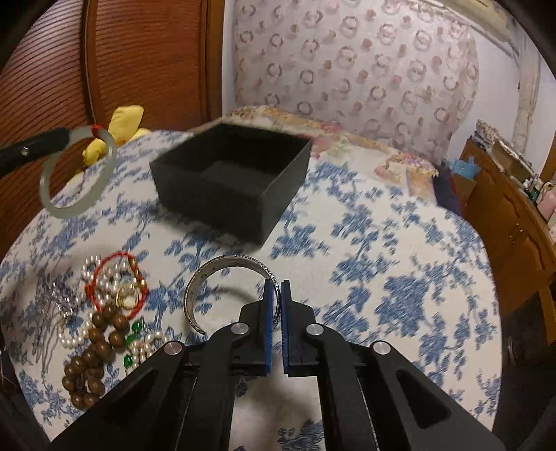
- How much distance separates the camera from the point at 383,383? Report lengths in metres. Format: JSON
- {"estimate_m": 0.050}
- The point at 390,123 is how far from the point at 330,76? Report lengths in metres. Format: JSON
- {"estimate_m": 0.685}
- Check whether the point at 185,121 lies at a greater depth than the point at 296,274. Format: JSON
- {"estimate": true}
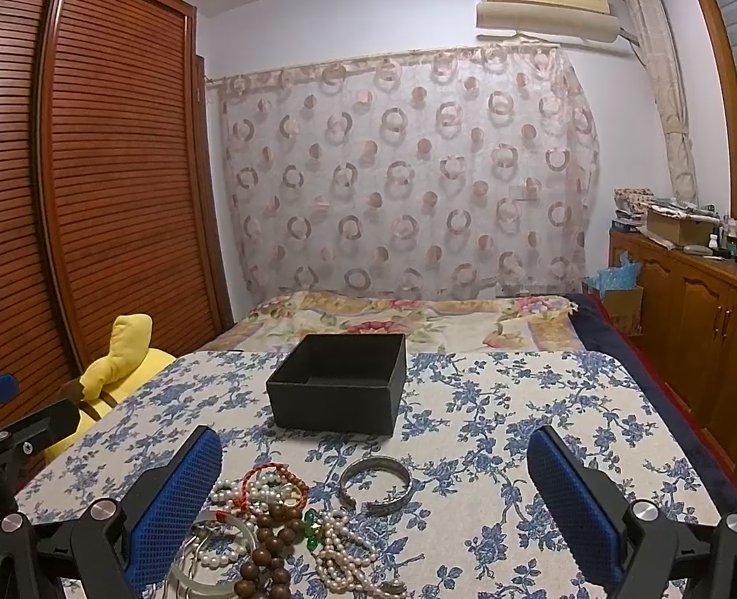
- How much distance separates the camera from the point at 132,220? Report lengths in metres. Format: JSON
- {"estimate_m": 1.016}
- The point at 132,220 is how far from the point at 261,126? Report lengths in metres. Format: JSON
- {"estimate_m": 1.440}
- Check whether the point at 214,500 lies at a greater depth than the point at 261,126. Format: JSON
- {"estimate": false}
